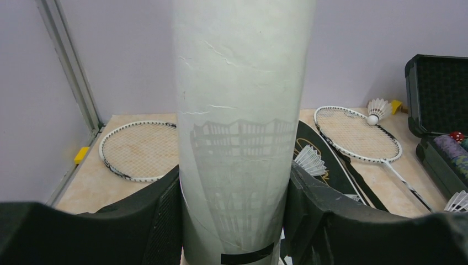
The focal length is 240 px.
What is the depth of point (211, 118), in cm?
8.6
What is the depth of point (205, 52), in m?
0.081
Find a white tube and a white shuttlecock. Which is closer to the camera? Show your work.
White tube: pixel (241, 38), depth ≈ 7.7 cm
White shuttlecock: pixel (379, 107), depth ≈ 65.0 cm
Comparison: 7.7 < 65.0
Closer: white tube
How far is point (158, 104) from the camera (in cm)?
66.8
